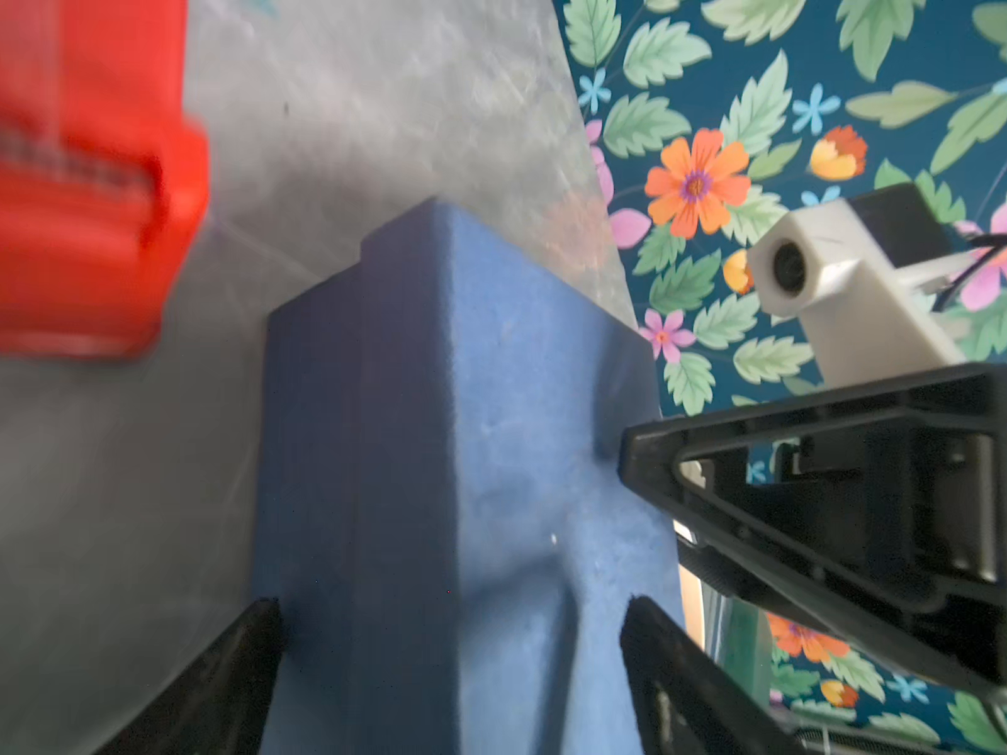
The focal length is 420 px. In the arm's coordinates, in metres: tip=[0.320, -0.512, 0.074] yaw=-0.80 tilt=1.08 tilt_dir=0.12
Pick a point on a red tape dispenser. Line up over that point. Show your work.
Red tape dispenser: pixel (43, 155)
Spot straight below the gripper: (456, 625)
Error right in the picture ≈ -0.081 m
Error up in the picture ≈ 0.055 m
Picture right, in the arm's axes = (cos(yaw), sin(yaw)) = (cos(-0.80), sin(-0.80)) = (0.697, -0.717)
Picture up, in the arm's axes = (-sin(yaw), cos(yaw)) = (0.717, 0.697)
Move = error right · picture right + error up · picture up = -0.081 · (0.697, -0.717) + 0.055 · (0.717, 0.697) = (-0.017, 0.096) m
New position = tip + move = (0.320, -0.512) + (-0.017, 0.096) = (0.303, -0.416) m
Distance to move = √((-0.017)² + 0.096²) = 0.097 m
Lined up to begin with (within 0.02 m)? 0.097 ≥ 0.02, so no
